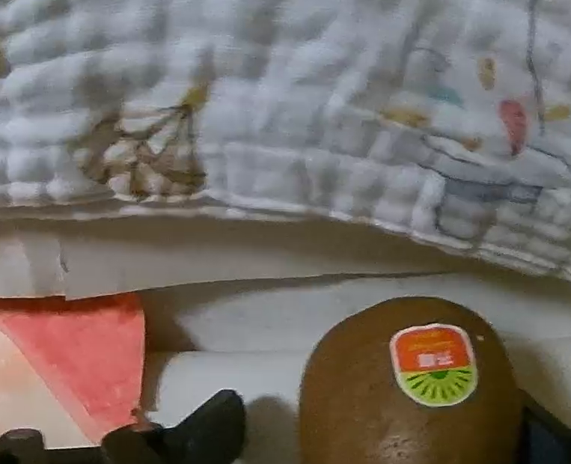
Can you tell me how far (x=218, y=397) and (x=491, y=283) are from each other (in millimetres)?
89

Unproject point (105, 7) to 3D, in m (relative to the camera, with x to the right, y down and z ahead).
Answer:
(-0.040, -0.048, 0.109)

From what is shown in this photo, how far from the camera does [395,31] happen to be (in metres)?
0.104

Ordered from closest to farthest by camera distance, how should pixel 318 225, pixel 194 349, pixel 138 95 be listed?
pixel 138 95 → pixel 318 225 → pixel 194 349

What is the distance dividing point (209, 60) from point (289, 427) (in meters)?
0.104

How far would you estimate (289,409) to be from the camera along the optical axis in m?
0.162

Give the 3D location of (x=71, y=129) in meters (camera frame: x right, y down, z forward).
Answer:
(-0.051, -0.024, 0.124)

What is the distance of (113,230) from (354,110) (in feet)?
0.253

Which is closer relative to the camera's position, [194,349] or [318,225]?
[318,225]

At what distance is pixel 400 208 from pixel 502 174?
2.4 cm

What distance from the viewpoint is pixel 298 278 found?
0.567ft

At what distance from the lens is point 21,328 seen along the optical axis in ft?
0.606

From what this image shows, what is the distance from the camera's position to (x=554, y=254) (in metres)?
0.127

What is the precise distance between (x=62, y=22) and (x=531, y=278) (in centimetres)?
15.0

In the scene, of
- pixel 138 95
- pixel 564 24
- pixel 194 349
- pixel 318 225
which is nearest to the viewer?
pixel 564 24

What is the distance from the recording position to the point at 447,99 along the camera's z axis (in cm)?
11.0

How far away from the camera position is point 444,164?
11.7cm

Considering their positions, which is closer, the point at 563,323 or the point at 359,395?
the point at 359,395

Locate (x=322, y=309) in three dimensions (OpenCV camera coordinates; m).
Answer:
(0.012, 0.024, 0.175)

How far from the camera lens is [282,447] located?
15.2 centimetres

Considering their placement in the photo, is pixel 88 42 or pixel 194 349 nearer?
pixel 88 42

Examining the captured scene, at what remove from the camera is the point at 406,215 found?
12.5cm

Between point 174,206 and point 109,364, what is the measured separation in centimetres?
7.0
